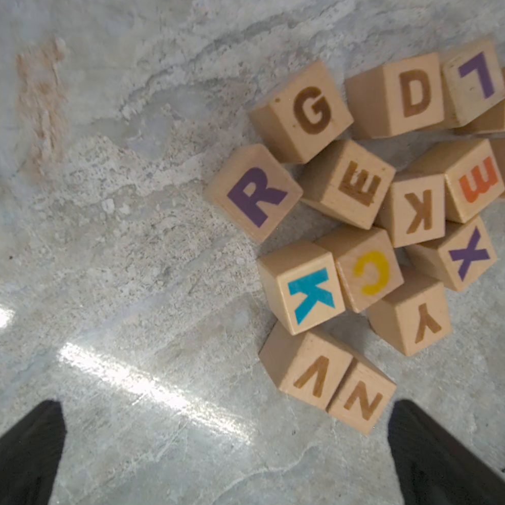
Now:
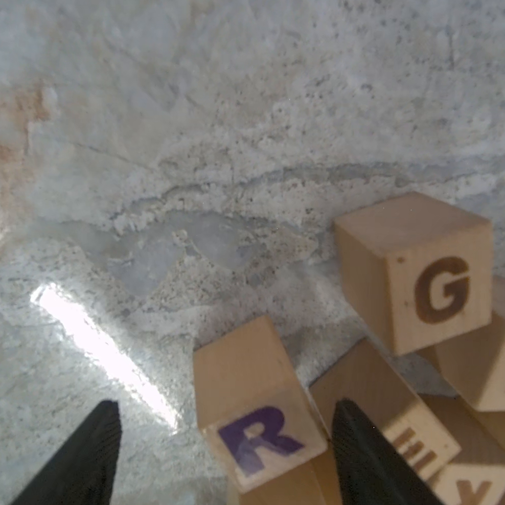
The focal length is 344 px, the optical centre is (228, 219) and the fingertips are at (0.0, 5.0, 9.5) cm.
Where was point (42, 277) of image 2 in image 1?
[90, 166]
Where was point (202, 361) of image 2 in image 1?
[210, 189]
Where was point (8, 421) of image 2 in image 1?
[98, 284]
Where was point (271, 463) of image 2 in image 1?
[271, 212]
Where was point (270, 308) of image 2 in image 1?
[242, 142]
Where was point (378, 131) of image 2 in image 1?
out of view
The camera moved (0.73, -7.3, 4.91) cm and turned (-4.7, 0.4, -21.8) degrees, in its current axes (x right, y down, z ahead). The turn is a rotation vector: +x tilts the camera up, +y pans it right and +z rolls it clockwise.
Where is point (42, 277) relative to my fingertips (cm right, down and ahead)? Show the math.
Same point in image 1: (90, 166)
Lens distortion: small
With the camera's turn undone = (90, 166) rotated by (4.7, -0.4, 21.8) degrees = (120, 88)
Disparity in y = 88 - 277 = -189 px
Pixels from centre = 88 - 219 = -131 px
Depth = (focal length * move down - pixels from centre * move ahead) / disparity = (344 * (-7.3) - (-131) * 4.91) / (-189) = (-2511.2 - (-643.21)) / (-189) = -1867.99 / (-189) = 9.9 cm
Right of the camera = (x - centre x) * depth / focal length = (42 - 228) * 9.9 / 344 = -5.4 cm
Down from the camera = (y - centre y) * depth / focal length = (277 - 219) * 9.9 / 344 = 1.7 cm
Offset = (right, down, depth) - fingertips = (-5.4, 1.7, 9.9) - (0.0, 5.0, 9.5) = (-5.4, -3.3, 0.4) cm
Would closing now pinch that exact spot? no
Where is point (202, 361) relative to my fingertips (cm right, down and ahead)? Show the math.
Same point in image 1: (210, 189)
Lens distortion: small
With the camera's turn undone = (210, 189) rotated by (4.7, -0.4, 21.8) degrees = (225, 156)
Disparity in y = 156 - 361 = -205 px
Pixels from centre = 156 - 219 = -63 px
Depth = (focal length * move down - pixels from centre * move ahead) / disparity = (344 * (-7.3) - (-63) * 4.91) / (-205) = (-2511.2 - (-309.33)) / (-205) = -2201.87 / (-205) = 10.7 cm
Right of the camera ≈ -0.8 cm
Down from the camera ≈ 4.1 cm
Offset = (right, down, depth) - fingertips = (-0.8, 4.1, 10.7) - (0.0, 5.0, 9.5) = (-0.8, -0.9, 1.2) cm
Would closing now pinch that exact spot? maybe
